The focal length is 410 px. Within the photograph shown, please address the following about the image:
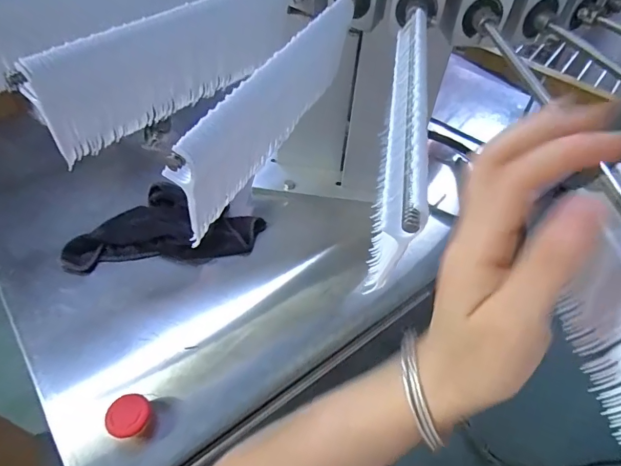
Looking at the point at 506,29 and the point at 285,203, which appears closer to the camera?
the point at 506,29

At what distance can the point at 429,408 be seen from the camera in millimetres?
198

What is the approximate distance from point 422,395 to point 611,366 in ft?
0.305

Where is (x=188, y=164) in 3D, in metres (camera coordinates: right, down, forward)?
(-0.056, -0.032, 0.192)

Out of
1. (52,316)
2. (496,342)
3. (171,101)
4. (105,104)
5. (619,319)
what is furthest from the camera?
(52,316)

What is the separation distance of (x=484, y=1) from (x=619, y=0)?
0.532 ft

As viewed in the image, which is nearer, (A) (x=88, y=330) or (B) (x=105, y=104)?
(B) (x=105, y=104)

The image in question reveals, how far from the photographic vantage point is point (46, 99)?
0.770ft

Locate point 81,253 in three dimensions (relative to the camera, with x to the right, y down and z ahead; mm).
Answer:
(-271, 25, 499)

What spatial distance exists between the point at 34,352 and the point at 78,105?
12.10 inches

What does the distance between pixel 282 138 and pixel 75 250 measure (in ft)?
1.123

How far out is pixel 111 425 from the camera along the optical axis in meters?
0.366

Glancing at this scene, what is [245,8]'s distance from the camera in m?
0.316

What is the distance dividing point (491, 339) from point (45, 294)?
1.576 feet

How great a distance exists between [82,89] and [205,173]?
107mm

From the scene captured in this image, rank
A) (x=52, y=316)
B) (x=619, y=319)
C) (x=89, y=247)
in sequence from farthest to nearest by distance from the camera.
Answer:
1. (x=89, y=247)
2. (x=52, y=316)
3. (x=619, y=319)

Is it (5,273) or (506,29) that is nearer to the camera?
(506,29)

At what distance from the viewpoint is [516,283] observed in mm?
160

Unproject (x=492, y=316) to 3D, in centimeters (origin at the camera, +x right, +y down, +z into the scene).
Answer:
(7.5, 3.4, 16.2)

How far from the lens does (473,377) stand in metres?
0.177

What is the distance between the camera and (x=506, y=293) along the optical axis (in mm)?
161

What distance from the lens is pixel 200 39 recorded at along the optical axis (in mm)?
298

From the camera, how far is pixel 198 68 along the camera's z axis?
310 mm
